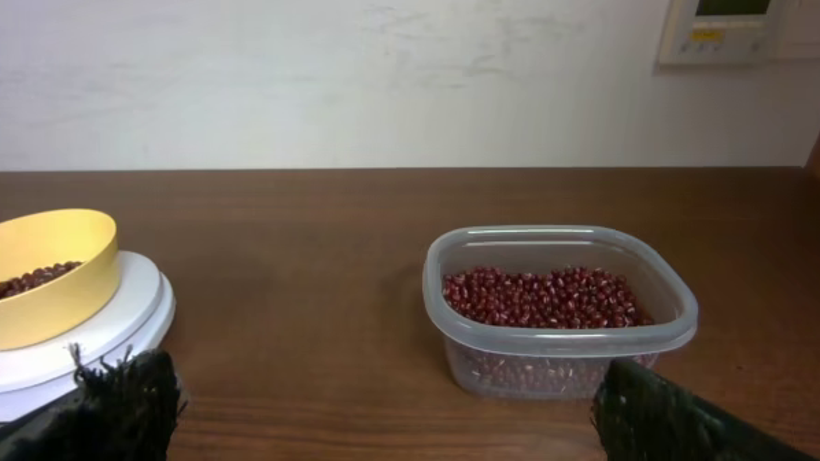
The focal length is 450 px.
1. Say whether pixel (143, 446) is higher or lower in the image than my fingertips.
lower
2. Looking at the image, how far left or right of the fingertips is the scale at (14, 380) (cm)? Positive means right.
-23.2
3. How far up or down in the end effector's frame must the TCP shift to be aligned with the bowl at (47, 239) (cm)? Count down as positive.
9.4
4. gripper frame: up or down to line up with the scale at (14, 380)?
down
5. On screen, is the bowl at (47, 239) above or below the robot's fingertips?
above
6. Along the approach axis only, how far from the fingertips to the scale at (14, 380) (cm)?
13.0
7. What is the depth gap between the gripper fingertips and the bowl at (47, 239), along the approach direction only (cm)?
23.7
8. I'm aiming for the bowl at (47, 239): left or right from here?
left
